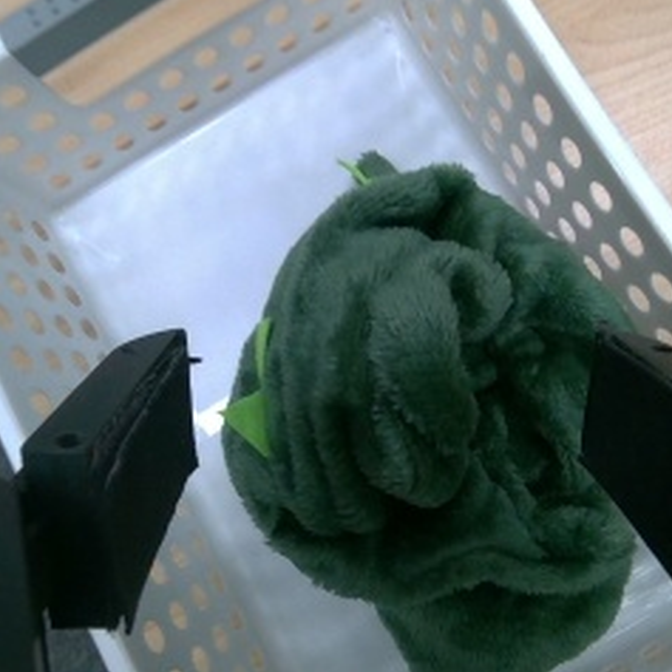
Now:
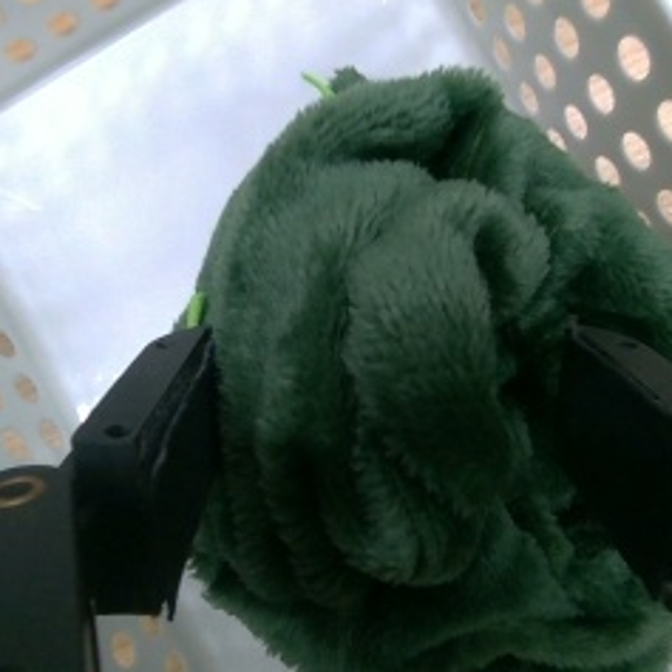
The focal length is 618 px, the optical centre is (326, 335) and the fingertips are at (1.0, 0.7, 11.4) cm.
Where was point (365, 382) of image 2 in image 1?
[380, 364]
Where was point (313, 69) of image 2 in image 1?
[345, 156]
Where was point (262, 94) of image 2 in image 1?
[305, 171]
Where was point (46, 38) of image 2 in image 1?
[141, 132]
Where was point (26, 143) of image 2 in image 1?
[123, 210]
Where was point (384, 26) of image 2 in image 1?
[398, 119]
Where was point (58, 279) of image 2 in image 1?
[144, 314]
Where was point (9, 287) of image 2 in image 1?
[108, 321]
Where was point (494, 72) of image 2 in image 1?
[480, 157]
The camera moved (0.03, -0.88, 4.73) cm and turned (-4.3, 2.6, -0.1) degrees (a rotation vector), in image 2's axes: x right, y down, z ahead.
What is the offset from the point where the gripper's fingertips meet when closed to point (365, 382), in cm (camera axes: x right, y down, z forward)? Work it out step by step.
Match in image 1: (380, 364)
Lens distortion: small
Corrected for the turn = (380, 364) rotated by (4.3, -2.6, 0.1) degrees = (352, 318)
Shift in y = 318 − 382 = -64 px
Pixels from centre = 318 − 335 = -17 px
Depth = (focal length × move down − pixels from centre × move ahead) ÷ shift = (618 × (-0.88) − (-17) × 4.73) ÷ (-64) = (-543.84 − (-80.41)) ÷ (-64) = -463.43 ÷ (-64) = 7.2 cm
Right of the camera = (x − centre x) × depth ÷ focal length = (365 − 326) × 7.2 ÷ 618 = 0.5 cm
Down from the camera = (y − centre y) × depth ÷ focal length = (382 − 335) × 7.2 ÷ 618 = 0.5 cm
From the fingertips = (right, down, depth) − fingertips = (0.5, 0.5, 7.2) − (1.0, 0.7, 11.4) = (-0.5, -0.2, -4.2) cm
Would closing now pinch that exact spot? maybe
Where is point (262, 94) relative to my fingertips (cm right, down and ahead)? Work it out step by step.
Match in image 1: (305, 171)
Lens distortion: small
Corrected for the turn = (305, 171) rotated by (4.3, -2.6, 0.1) degrees = (276, 120)
Shift in y = 120 − 94 = 26 px
Pixels from centre = 120 − 335 = -215 px
Depth = (focal length × move down − pixels from centre × move ahead) ÷ shift = (618 × (-0.88) − (-215) × 4.73) ÷ 26 = (-543.84 − (-1016.95)) ÷ 26 = 473.11 ÷ 26 = 18.2 cm
Right of the camera = (x − centre x) × depth ÷ focal length = (262 − 326) × 18.2 ÷ 618 = -1.9 cm
Down from the camera = (y − centre y) × depth ÷ focal length = (94 − 335) × 18.2 ÷ 618 = -7.1 cm
From the fingertips = (right, down, depth) − fingertips = (-1.9, -7.1, 18.2) − (1.0, 0.7, 11.4) = (-2.9, -7.8, 6.8) cm
Would closing now pinch that exact spot? no
